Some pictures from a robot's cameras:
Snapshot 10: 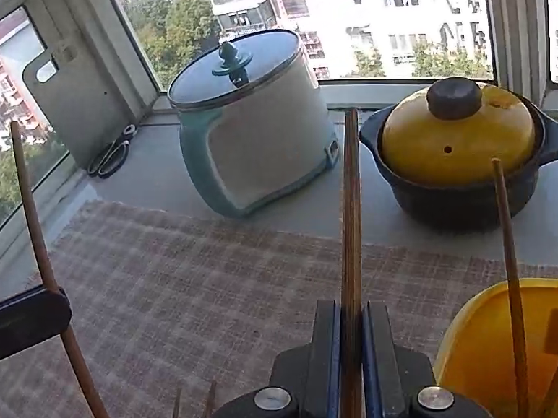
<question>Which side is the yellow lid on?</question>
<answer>right</answer>
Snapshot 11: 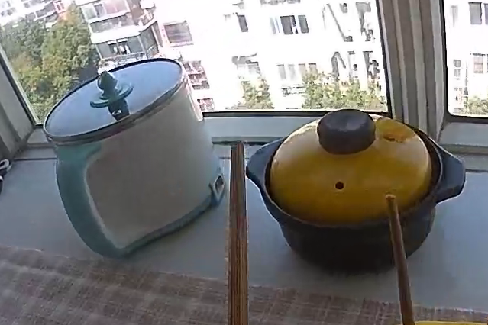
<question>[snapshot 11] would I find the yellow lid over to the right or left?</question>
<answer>right</answer>
